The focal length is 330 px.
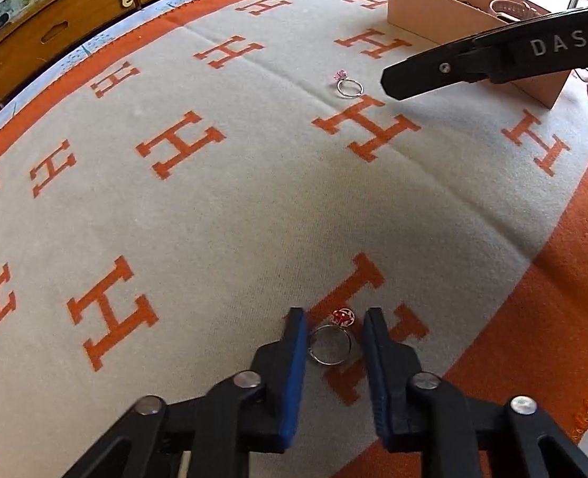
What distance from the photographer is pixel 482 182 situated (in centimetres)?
15.2

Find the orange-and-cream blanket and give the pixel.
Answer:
(226,206)

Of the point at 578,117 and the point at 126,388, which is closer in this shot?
the point at 126,388

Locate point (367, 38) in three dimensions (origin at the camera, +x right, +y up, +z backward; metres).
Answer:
(0.057, 0.169, -0.231)

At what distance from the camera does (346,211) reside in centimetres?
15.2

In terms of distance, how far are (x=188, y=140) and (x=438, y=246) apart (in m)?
0.155

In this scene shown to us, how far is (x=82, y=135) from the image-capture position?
0.693 feet

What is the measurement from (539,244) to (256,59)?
23.2 cm

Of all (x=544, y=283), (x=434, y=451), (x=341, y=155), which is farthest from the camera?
(x=341, y=155)

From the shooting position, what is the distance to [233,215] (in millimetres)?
157

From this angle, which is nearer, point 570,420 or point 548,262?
point 570,420

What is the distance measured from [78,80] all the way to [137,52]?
0.075 meters

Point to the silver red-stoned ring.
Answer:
[329, 343]

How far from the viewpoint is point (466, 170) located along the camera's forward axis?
0.514 feet

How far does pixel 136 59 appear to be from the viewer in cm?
26.1

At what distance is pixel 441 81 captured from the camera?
127 mm

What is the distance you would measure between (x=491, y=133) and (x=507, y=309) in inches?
4.50

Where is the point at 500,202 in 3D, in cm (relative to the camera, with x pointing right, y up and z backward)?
(10.7, 1.9, -14.5)

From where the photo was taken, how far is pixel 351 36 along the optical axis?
234mm
